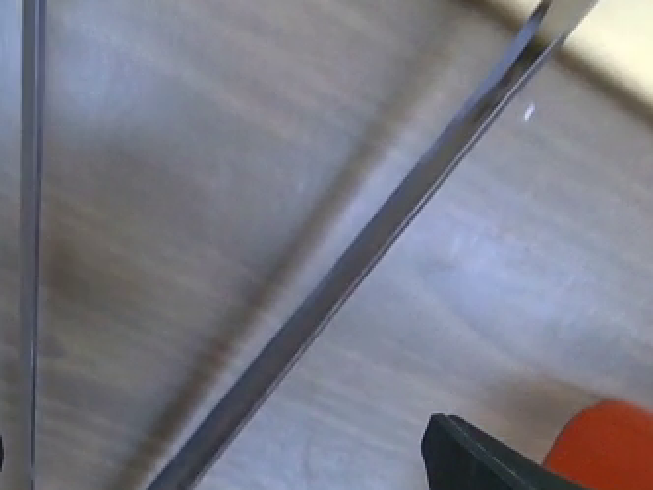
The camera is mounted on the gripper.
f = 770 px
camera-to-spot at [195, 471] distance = 22.3 centimeters
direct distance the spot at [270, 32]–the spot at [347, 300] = 7.8 centimeters
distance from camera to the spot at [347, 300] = 23.1 centimeters
